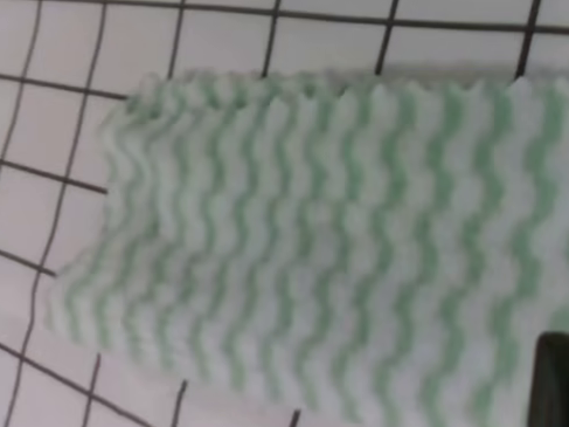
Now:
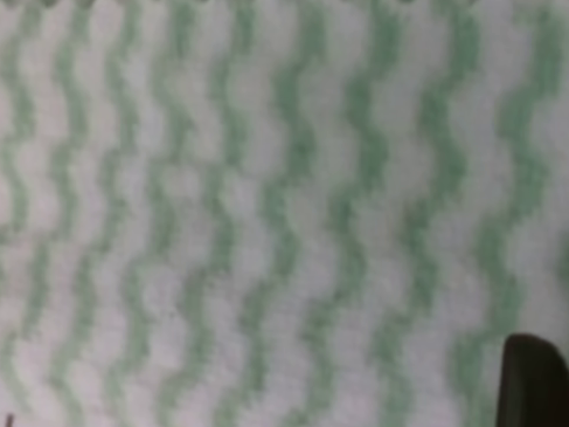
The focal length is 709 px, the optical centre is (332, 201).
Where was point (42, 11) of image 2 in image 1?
[236, 111]
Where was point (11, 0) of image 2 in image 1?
[216, 106]
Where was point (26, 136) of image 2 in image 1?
[218, 191]
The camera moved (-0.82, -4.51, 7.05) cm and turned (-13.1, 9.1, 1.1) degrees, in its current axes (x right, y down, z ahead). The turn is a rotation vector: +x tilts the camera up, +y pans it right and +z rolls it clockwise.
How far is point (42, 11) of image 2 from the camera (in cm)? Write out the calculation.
Match in image 1: (236, 111)
Lens distortion: small
Corrected for the turn = (236, 111) rotated by (13.1, -9.1, -1.1) degrees = (104, -66)
Disparity in y = -66 − 11 = -77 px
Pixels from centre = -66 − 201 = -267 px
Depth = (focal length × move down − pixels from centre × move ahead) / disparity = (709 × (-4.51) − (-267) × 7.05) / (-77) = (-3197.59 − (-1882.35)) / (-77) = -1315.24 / (-77) = 17.1 cm
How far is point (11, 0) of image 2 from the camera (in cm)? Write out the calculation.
Match in image 1: (216, 106)
Lens distortion: small
Corrected for the turn = (216, 106) rotated by (13.1, -9.1, -1.1) degrees = (81, -72)
Disparity in y = -72 − 0 = -72 px
Pixels from centre = -72 − 201 = -273 px
Depth = (focal length × move down − pixels from centre × move ahead) / disparity = (709 × (-4.51) − (-273) × 7.05) / (-72) = (-3197.59 − (-1924.65)) / (-72) = -1272.94 / (-72) = 17.7 cm
